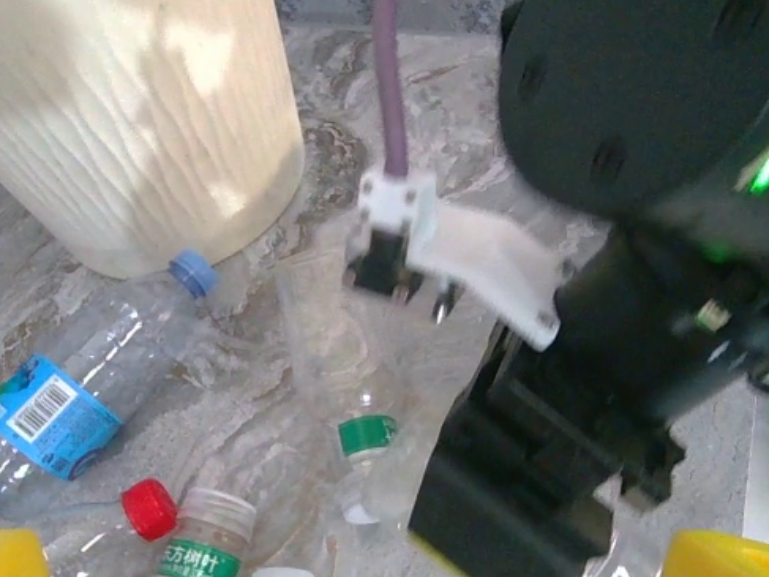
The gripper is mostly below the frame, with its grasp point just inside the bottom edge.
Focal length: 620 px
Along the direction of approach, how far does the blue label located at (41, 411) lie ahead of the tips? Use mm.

about 226 mm

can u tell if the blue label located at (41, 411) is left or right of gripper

left

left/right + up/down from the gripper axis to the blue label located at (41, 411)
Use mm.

left: 175 mm, down: 120 mm

